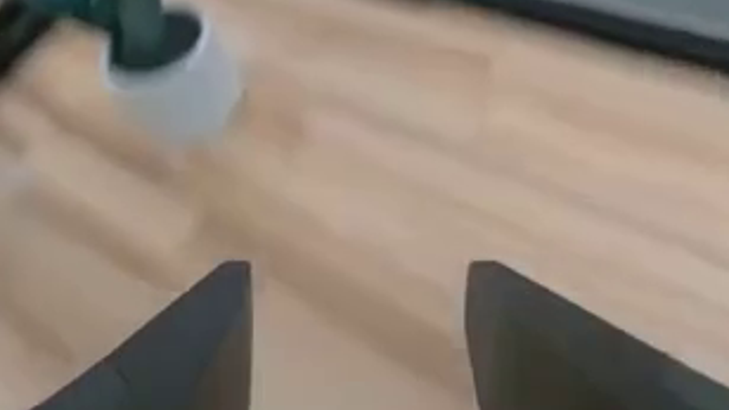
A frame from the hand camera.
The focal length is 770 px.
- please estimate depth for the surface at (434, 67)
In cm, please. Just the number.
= 59.6
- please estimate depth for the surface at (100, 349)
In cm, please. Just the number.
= 53.1
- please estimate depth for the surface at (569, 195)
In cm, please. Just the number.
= 51.0
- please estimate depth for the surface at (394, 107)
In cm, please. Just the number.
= 58.4
